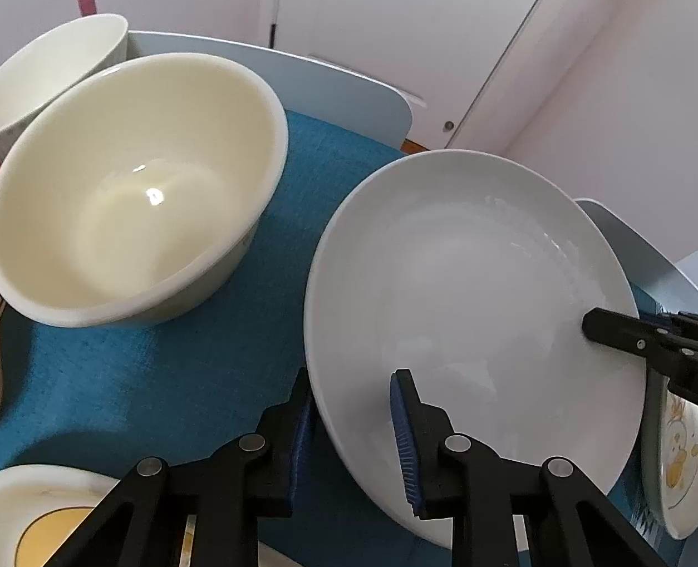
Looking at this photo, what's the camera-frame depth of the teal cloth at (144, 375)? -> 0.139m.
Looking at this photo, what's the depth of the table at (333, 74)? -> 0.171m.
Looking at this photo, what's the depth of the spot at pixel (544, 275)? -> 0.166m.
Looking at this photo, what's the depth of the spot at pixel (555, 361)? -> 0.155m.
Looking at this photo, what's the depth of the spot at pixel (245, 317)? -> 0.159m.
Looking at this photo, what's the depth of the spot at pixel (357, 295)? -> 0.138m.
